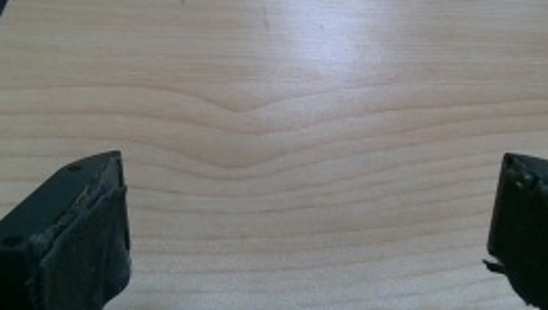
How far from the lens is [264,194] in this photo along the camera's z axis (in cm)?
13.8

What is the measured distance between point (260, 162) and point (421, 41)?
0.098 metres

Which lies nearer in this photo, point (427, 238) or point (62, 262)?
point (62, 262)

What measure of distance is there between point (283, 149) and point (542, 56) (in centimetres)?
12.8

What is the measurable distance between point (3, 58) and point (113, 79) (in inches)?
1.64

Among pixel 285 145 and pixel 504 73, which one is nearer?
pixel 285 145

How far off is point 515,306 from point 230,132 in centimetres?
9.7

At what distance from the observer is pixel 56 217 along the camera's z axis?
0.068 meters

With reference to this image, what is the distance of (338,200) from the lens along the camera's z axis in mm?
139

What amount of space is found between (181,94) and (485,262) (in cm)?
10.9

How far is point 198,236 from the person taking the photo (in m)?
0.126

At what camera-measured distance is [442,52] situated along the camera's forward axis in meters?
0.193

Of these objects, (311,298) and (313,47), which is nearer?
(311,298)

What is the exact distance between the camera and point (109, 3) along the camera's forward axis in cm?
19.1

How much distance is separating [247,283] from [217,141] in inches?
1.96

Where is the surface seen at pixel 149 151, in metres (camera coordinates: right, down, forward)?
(-0.039, -0.001, 0.143)

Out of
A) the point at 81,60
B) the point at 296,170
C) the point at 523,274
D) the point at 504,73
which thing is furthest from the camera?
the point at 504,73

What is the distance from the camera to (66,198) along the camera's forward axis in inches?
2.88

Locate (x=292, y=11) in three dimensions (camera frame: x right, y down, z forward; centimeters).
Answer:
(0.8, -6.2, 20.1)

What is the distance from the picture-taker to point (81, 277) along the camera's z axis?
7.3 centimetres

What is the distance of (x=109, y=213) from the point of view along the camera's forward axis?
3.29 inches

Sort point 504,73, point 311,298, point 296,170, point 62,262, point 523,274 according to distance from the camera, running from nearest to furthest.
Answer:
point 62,262 → point 523,274 → point 311,298 → point 296,170 → point 504,73

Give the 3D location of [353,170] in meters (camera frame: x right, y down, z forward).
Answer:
(0.025, 0.005, 0.147)
